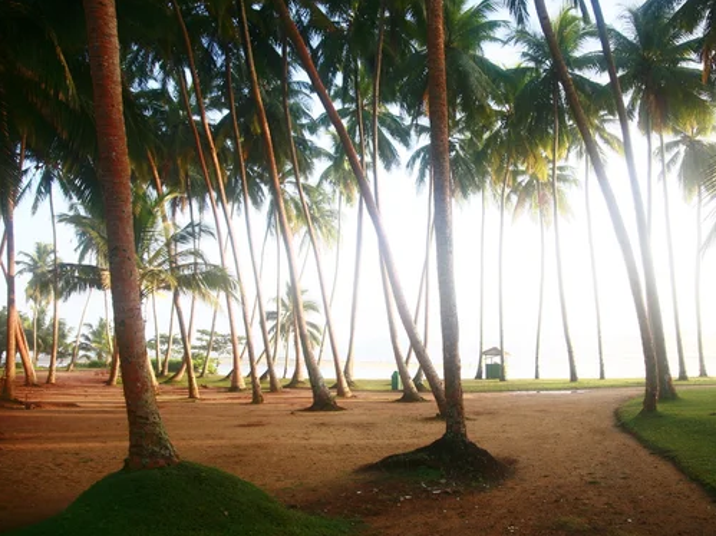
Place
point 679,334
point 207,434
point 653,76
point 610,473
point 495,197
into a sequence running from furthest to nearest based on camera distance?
point 495,197
point 679,334
point 653,76
point 207,434
point 610,473

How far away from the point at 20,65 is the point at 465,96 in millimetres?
12047

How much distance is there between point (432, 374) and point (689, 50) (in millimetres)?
13965

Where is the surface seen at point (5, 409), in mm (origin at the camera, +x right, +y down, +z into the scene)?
(-9436, 3794, 13991)

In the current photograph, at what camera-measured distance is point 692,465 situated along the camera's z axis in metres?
6.29

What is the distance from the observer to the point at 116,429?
11.0 metres

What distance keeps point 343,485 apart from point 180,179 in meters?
20.8

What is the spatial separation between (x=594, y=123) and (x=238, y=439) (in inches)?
738

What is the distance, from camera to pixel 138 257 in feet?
63.4

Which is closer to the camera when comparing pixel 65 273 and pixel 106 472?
pixel 106 472

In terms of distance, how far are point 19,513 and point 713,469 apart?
7785 millimetres

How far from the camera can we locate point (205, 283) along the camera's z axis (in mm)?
18502

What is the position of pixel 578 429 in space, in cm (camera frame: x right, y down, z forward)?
(440, 321, 978)

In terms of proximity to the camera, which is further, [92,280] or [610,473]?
[92,280]

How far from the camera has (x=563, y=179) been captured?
3021 centimetres

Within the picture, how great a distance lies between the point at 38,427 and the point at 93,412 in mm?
3197

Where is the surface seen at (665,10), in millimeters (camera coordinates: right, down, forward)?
(9653, -8088, 15434)

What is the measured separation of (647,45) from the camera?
1648cm

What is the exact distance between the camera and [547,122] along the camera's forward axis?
61.1 ft

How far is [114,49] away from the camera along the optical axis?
5539 mm

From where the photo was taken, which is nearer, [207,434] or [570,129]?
[207,434]

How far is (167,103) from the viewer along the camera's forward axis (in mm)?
22243

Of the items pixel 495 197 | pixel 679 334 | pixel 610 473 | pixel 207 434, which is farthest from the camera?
pixel 495 197
